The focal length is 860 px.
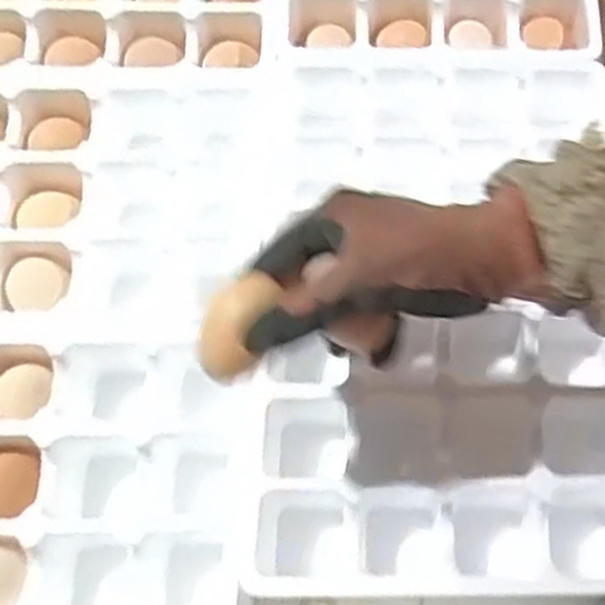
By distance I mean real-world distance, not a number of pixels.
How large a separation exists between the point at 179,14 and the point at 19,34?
12.3 cm

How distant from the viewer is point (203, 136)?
664 millimetres

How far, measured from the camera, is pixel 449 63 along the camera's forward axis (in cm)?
62.0

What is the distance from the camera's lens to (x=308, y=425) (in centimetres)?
59.7

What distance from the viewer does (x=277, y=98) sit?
65.9 cm

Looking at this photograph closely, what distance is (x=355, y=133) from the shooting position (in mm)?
673

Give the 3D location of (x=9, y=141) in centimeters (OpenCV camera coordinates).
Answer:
(-20.2, -11.4, 64.3)

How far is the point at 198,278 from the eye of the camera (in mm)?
684

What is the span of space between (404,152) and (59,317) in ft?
0.929

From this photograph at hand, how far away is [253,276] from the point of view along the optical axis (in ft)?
1.377

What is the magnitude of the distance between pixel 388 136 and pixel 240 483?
0.946 feet

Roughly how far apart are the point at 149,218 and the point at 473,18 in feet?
0.973

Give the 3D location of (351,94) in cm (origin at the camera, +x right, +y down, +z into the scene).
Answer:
(3.9, -15.8, 65.1)

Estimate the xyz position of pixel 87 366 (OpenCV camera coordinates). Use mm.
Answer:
(-136, 41, 586)

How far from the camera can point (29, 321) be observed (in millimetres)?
583

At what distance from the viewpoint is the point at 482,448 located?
54.2 cm

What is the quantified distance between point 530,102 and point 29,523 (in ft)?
1.452
